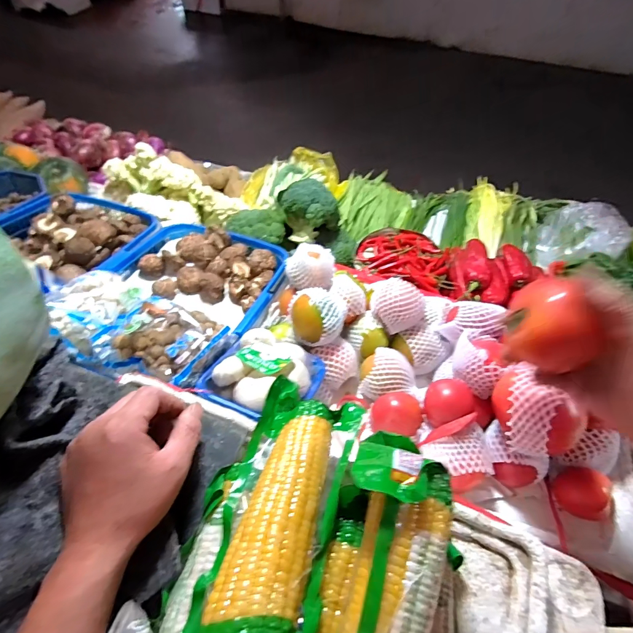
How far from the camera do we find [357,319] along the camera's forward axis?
0.58 metres

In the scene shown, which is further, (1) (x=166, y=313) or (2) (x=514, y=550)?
(1) (x=166, y=313)

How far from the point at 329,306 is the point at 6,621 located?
40.8 cm

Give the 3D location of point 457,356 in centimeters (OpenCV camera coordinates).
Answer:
(18.4, 5.3, 50.5)

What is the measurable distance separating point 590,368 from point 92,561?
0.40 metres

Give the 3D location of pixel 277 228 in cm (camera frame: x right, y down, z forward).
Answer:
(-7.5, -16.9, 74.3)

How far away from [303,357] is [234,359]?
0.293 ft

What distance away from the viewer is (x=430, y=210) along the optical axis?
1.07 m

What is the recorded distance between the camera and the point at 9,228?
679mm

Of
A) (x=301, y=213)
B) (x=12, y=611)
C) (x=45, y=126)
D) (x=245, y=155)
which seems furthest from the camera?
(x=245, y=155)

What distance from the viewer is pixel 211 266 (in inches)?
24.97

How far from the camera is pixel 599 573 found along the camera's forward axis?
0.40 metres

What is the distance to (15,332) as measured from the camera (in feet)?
0.95

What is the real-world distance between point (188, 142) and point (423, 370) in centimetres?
253.6

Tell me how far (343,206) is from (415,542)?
90.6 cm

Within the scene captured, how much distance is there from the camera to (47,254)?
0.67 m

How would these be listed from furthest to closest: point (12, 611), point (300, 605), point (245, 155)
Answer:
point (245, 155)
point (12, 611)
point (300, 605)

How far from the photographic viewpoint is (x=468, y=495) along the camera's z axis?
0.48m

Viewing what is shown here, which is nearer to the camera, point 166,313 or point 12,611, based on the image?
point 12,611

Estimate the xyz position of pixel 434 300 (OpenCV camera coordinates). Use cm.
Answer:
(18.5, -2.6, 60.7)

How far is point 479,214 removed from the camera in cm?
103.9

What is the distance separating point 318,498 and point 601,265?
723 mm

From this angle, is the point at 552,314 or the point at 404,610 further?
the point at 552,314
